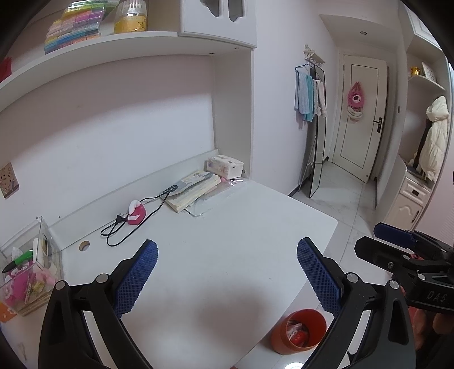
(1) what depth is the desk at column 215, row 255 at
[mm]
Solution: 430 mm.
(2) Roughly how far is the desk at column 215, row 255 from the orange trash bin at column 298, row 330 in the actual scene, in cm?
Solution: 78.8 cm.
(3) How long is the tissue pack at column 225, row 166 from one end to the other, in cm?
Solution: 16.1 cm.
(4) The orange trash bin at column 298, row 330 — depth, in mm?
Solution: 688 mm.
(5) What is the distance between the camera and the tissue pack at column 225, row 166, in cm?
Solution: 66.7 cm.
